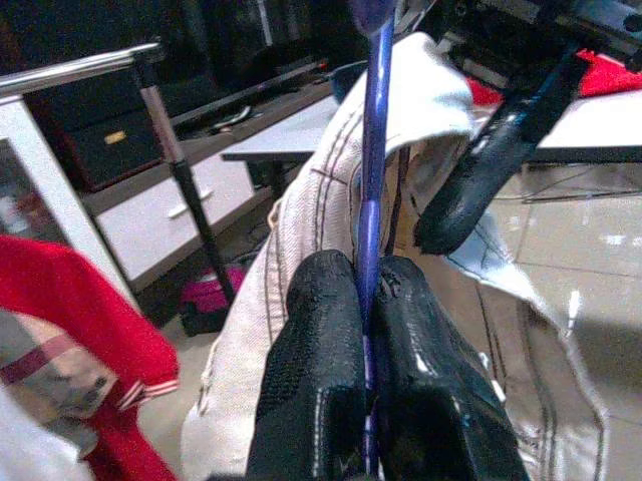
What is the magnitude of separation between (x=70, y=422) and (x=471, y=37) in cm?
46.9

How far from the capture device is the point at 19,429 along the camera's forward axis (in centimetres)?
37.0

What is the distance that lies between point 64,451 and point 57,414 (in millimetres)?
54

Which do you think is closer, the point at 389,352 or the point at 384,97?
the point at 389,352

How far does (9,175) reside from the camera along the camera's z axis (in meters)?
0.833

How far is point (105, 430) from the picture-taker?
1.490ft

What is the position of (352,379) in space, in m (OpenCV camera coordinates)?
(0.004, 0.020, 0.058)

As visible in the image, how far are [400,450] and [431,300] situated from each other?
2.7cm

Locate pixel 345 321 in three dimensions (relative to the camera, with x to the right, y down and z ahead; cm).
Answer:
(0.4, 1.3, 6.8)

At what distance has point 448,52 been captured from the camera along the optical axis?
0.151 metres

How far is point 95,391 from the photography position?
0.398m

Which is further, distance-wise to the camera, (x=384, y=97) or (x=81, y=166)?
(x=81, y=166)

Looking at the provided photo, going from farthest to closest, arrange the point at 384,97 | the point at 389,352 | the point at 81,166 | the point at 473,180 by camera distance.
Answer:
1. the point at 81,166
2. the point at 473,180
3. the point at 384,97
4. the point at 389,352

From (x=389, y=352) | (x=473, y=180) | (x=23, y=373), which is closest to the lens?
(x=389, y=352)

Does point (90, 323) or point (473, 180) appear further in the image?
point (90, 323)

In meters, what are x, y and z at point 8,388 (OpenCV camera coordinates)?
(-0.278, 0.129, 0.354)

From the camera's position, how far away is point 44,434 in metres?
0.387

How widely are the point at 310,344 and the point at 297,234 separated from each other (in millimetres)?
66

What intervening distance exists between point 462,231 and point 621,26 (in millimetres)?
81

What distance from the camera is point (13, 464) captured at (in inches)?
14.60

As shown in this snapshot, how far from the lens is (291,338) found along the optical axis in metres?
0.067

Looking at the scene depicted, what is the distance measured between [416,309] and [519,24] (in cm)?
11.7

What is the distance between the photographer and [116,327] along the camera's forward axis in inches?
15.91
